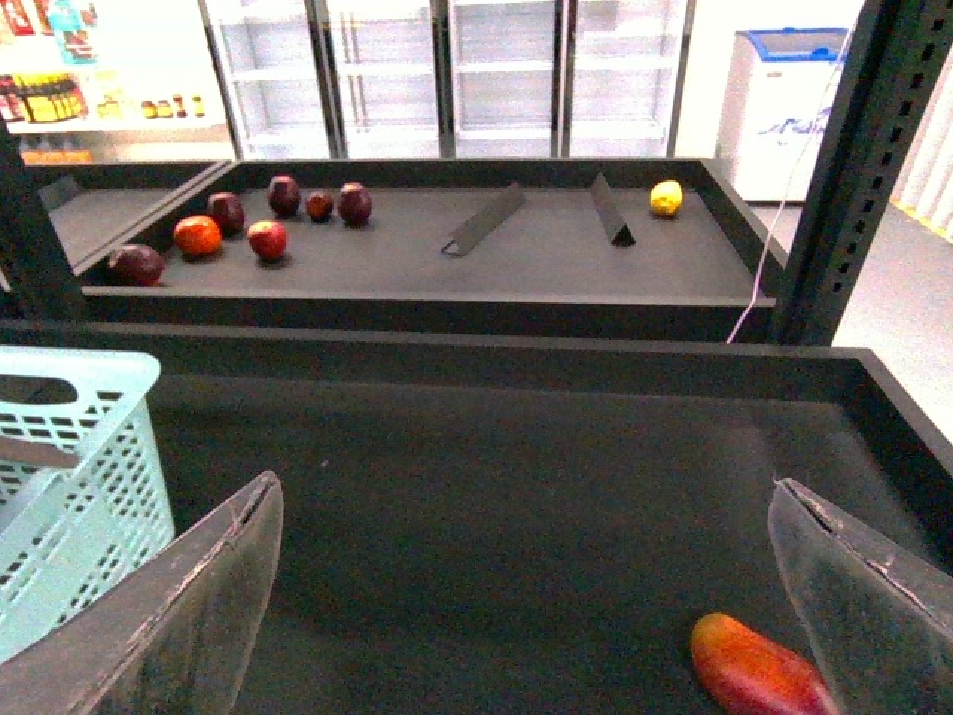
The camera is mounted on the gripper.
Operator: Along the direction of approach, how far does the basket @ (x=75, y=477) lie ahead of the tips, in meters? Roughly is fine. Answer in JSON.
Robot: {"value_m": 0.24}
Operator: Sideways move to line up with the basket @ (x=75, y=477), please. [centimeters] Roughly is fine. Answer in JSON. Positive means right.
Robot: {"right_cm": -29}
